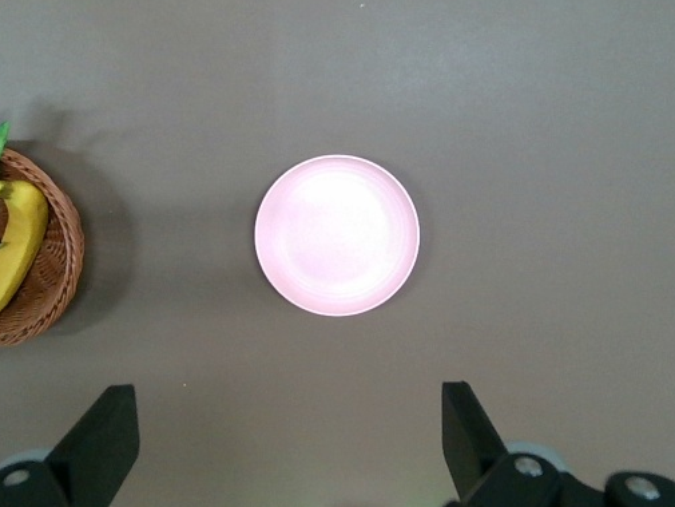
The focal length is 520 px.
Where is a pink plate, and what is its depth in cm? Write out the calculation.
Pixel: (337, 237)
Endpoints: (254, 236), (420, 236)
Apparent size = 420 - 254 = 166 px
Physical size ≈ 19.7 cm
Depth = focal length × physical size / apparent size = 520 × 19.7 / 166 = 61.7 cm
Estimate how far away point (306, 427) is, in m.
0.682
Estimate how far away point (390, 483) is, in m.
0.691
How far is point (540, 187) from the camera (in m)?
0.624
